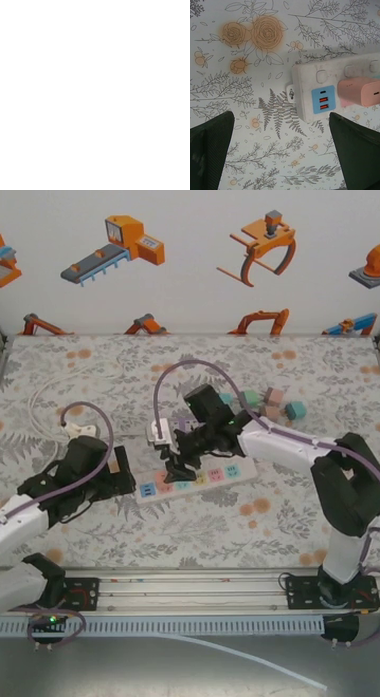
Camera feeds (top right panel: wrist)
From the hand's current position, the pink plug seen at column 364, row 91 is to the right.
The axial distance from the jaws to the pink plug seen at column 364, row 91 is 1.2 inches.
